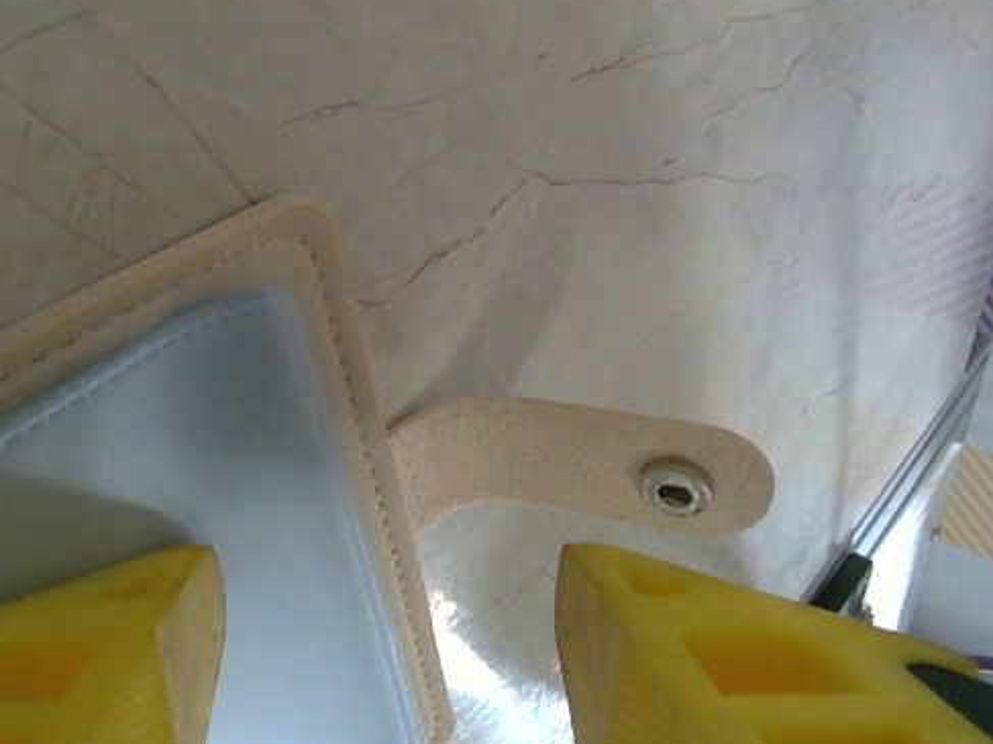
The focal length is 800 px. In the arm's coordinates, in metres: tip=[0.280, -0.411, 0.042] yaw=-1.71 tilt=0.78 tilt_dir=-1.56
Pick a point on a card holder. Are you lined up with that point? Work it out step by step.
Card holder: at (190, 447)
Where the gripper would land if lowered straight down: (293, 524)
Gap right in the picture: about -0.014 m
Gap up in the picture: about 0.017 m
Picture right, in the arm's axes = (cos(yaw), sin(yaw)) = (cos(-1.71), sin(-1.71)) = (-0.139, -0.990)
Picture up, in the arm's axes = (-sin(yaw), cos(yaw)) = (0.990, -0.139)
Move = gap right * picture right + gap up * picture up = -0.014 * (-0.139, -0.990) + 0.017 * (0.990, -0.139) = (0.019, 0.011) m
New position = tip + move = (0.280, -0.411) + (0.019, 0.011) = (0.299, -0.400) m
Length of the move = sqrt(0.019^2 + 0.011^2) = 0.022 m
Lined up (within 0.02 m)? 0.022 >= 0.02, so no
